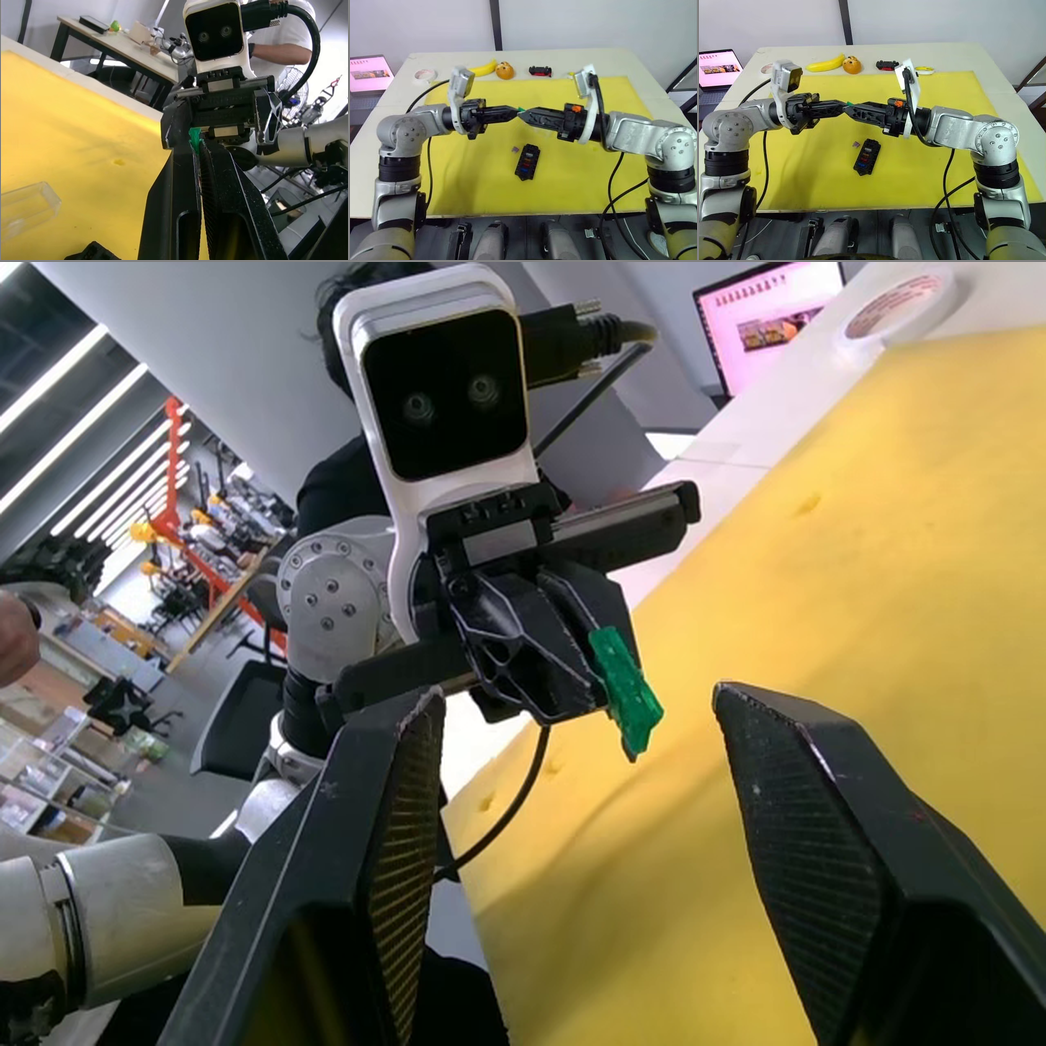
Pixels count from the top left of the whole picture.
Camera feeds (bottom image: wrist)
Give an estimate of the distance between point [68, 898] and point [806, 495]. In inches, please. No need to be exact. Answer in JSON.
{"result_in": 18}
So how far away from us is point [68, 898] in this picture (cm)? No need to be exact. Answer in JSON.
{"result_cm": 26}
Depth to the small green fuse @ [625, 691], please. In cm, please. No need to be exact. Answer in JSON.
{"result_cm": 11}
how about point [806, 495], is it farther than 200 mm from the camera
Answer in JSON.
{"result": true}
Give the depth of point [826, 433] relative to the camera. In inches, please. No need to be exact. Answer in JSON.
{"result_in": 18}
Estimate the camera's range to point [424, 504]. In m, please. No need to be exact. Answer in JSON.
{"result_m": 0.18}
